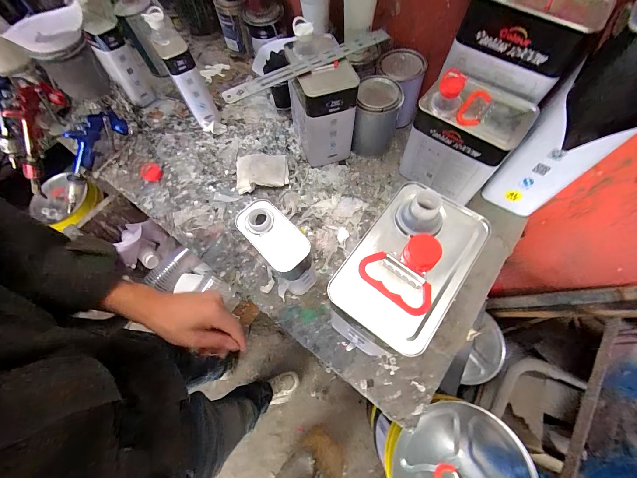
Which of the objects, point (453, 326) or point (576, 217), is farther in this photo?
point (576, 217)

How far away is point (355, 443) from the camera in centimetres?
110.1

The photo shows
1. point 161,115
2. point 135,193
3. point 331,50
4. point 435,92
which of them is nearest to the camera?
point 435,92

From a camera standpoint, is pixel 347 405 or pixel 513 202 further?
pixel 347 405

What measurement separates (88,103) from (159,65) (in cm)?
27.9

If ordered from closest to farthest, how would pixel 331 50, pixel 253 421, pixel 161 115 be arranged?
pixel 331 50, pixel 161 115, pixel 253 421

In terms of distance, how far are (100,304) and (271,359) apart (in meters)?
1.05

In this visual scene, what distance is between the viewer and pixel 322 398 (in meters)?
1.16

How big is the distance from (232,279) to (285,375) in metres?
0.82

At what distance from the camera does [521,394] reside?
0.84 meters

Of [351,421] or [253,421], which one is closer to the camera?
[253,421]

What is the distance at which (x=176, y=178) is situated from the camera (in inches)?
25.43

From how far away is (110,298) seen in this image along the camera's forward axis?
32.2 centimetres

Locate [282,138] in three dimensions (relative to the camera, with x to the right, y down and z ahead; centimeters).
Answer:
(-9.1, -25.3, 67.9)

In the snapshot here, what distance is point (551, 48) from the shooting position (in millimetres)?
385

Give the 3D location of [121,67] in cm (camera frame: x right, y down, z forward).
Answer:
(-46.5, -40.5, 63.7)

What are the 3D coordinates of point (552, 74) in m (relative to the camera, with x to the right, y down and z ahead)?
(0.353, -0.248, 0.408)

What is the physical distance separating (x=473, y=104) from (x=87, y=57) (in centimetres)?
67.2

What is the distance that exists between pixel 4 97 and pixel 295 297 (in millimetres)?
748

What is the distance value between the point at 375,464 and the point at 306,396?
1.184 ft

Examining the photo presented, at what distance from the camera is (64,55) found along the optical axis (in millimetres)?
457

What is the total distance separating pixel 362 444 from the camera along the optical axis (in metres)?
1.09

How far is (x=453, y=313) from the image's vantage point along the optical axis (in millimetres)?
486
